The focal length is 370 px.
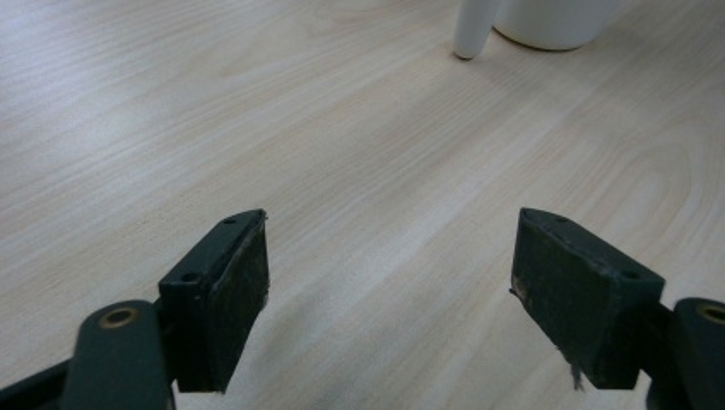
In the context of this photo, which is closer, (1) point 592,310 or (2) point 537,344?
(1) point 592,310

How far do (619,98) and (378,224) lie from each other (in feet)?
0.526

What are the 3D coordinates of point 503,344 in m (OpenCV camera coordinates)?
(0.046, 0.045, 0.118)

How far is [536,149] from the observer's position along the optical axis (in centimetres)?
17.2

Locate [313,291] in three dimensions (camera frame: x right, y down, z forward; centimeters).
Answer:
(-1.6, 2.9, 12.4)

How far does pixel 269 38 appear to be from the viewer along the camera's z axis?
212 millimetres

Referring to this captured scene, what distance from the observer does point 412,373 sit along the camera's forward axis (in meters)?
0.111

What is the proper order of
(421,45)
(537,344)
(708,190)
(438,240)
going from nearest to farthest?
(537,344)
(438,240)
(708,190)
(421,45)

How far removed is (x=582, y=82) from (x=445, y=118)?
0.090 meters

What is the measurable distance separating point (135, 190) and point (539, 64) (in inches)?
8.61

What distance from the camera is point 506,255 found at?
13.7cm

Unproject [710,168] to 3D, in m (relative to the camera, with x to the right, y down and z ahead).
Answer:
(0.164, -0.017, 0.172)

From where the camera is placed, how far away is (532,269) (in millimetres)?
79

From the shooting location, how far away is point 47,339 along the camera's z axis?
110 mm

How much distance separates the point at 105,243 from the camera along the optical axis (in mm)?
130

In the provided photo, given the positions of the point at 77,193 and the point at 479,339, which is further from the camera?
the point at 77,193

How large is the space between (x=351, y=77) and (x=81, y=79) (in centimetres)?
13.3

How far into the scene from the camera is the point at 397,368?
111mm

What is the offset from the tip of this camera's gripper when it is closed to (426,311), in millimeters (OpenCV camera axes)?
(11, 29, 10)

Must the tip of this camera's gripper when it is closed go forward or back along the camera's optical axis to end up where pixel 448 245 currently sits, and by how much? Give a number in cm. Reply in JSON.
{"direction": "forward", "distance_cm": 2.6}

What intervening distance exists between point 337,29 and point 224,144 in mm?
110

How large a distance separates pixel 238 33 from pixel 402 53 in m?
0.095

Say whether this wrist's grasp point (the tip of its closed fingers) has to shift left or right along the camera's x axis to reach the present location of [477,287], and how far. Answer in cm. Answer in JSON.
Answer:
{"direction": "right", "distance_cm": 3.0}

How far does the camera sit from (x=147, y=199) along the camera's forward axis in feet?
0.467

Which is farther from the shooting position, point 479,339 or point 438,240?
point 438,240

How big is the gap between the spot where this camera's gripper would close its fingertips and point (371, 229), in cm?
2.9

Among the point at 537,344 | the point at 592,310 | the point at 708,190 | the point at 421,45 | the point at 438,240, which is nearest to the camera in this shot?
the point at 592,310
